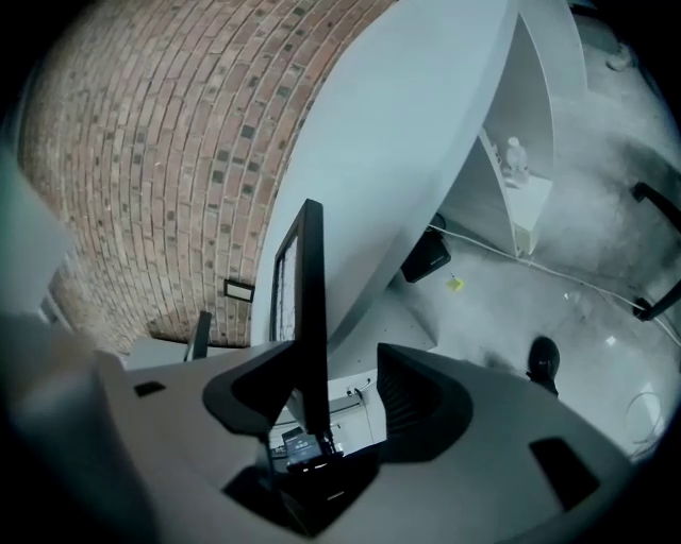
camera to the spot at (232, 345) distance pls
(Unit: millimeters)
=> 965 millimeters, roughly.
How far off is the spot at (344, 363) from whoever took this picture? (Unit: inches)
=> Depth: 16.1 inches.
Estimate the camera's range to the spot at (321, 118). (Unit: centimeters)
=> The depth is 22.0 centimeters.
